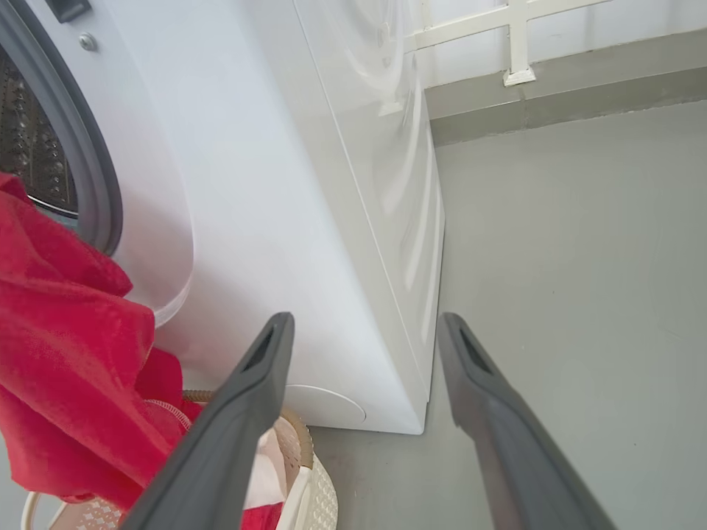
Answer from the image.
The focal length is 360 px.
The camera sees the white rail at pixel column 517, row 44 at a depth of 97 centimeters.
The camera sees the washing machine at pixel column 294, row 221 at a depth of 22 centimeters.
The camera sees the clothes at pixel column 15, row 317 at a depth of 21 centimeters.
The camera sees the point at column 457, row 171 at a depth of 88 centimeters.
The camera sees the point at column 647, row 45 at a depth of 94 centimeters.
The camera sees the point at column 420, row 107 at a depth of 55 centimeters.
